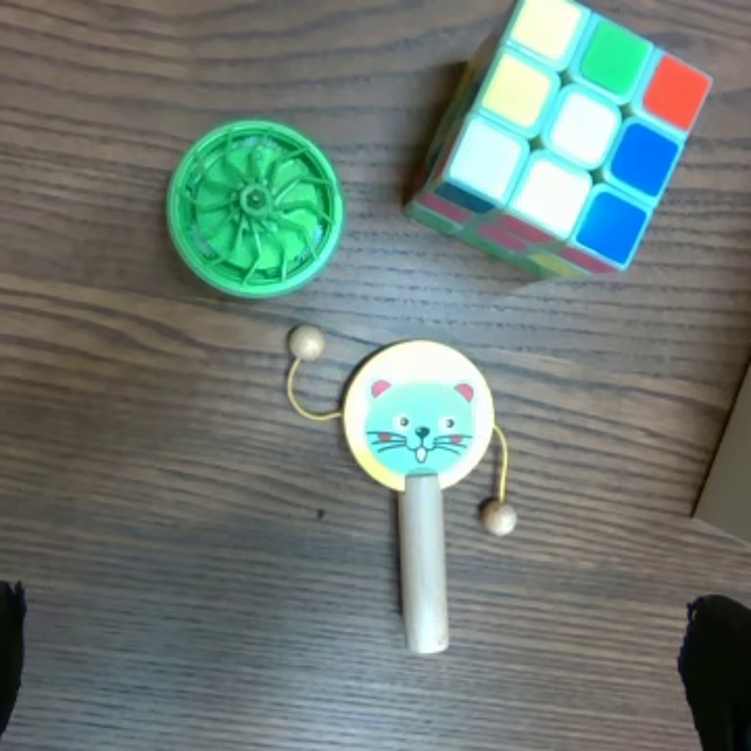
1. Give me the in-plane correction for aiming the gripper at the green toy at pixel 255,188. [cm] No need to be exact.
3 centimetres to the left; 3 centimetres up
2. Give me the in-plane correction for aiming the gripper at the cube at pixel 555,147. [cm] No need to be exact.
5 centimetres to the right; 5 centimetres up
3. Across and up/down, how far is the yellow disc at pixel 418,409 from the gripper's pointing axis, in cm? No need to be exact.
2 centimetres to the right; 4 centimetres down
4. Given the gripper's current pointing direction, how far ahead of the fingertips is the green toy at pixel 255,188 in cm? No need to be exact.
13 centimetres
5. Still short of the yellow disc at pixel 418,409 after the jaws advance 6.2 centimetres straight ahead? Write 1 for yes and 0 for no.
1
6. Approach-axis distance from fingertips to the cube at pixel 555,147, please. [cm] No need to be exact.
11 centimetres
